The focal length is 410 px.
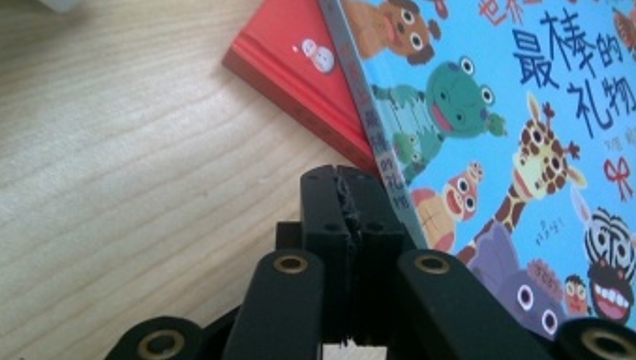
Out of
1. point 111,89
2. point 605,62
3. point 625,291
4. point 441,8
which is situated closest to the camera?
point 111,89

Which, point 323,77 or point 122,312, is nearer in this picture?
point 122,312

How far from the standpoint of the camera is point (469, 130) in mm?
159

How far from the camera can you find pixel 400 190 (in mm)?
138

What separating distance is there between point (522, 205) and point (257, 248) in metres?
0.11

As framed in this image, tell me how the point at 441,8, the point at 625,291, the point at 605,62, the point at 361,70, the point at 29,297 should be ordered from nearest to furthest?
the point at 29,297 < the point at 361,70 < the point at 441,8 < the point at 625,291 < the point at 605,62

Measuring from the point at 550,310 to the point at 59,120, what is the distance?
0.18m

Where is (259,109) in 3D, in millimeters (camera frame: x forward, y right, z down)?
(140, -20, -24)

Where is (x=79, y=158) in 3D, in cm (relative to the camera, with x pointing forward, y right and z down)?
(10.8, -6.6, -0.6)

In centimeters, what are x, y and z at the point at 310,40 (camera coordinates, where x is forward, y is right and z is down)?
(14.3, -0.3, -4.8)

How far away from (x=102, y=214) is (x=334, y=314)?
7.1cm

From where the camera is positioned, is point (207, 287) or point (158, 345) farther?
point (207, 287)

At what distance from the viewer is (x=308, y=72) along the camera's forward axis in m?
0.14

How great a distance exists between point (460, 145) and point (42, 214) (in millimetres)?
137

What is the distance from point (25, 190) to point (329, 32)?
10.7cm

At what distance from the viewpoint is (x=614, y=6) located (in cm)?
24.5

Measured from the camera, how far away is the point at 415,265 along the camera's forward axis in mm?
74

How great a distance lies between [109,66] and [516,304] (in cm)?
15.9

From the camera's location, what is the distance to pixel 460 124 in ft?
0.52

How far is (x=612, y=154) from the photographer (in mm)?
208

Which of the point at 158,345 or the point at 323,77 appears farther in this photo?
the point at 323,77

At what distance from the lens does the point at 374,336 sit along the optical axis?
0.08 m

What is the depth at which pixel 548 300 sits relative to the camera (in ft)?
0.53
